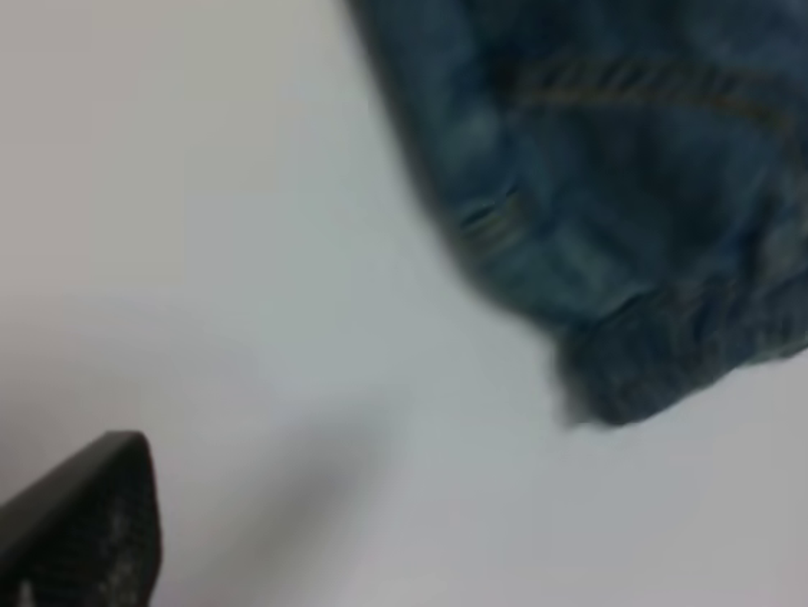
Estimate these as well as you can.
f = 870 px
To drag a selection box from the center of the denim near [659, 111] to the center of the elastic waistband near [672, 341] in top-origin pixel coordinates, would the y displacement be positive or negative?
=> Positive
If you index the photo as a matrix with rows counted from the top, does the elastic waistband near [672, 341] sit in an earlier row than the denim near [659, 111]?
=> No
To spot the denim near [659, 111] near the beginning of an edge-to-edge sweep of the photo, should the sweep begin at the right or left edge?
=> Right
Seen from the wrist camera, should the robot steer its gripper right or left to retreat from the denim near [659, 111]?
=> Left
